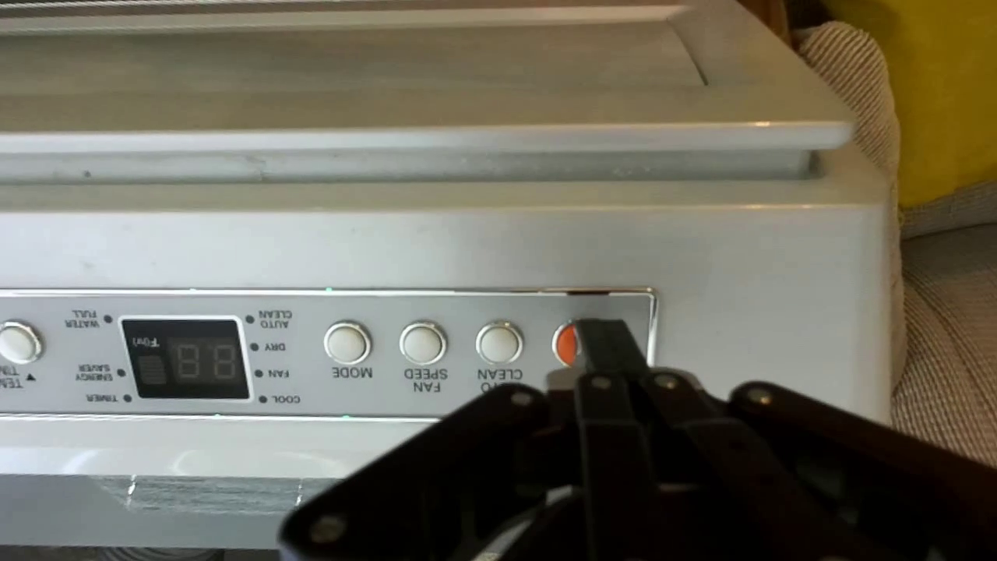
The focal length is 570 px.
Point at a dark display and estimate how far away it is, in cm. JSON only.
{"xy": [186, 361], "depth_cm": 19.8}
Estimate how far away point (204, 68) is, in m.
0.238
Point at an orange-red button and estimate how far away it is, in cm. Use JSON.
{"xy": [564, 345], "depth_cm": 19.1}
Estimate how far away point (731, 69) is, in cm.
21.1
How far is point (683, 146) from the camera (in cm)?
17.9
